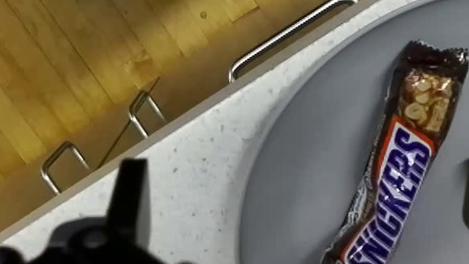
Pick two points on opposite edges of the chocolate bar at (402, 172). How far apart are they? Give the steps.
True size ≈ 2.5 cm
Edge pixels: (369, 160), (422, 180)
Size in the image = √((422 - 369)² + (180 - 160)²) = 57 px
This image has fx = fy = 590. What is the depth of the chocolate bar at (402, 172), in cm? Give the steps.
Depth = focal length × true size / size in the image = 590 × 2.5 / 57 = 25.9 cm
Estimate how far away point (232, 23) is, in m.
1.16
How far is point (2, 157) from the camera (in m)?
1.25
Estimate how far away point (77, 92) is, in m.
1.21
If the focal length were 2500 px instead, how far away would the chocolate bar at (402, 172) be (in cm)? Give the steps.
Depth = focal length × true size / size in the image = 2500 × 2.5 / 57 = 109.6 cm
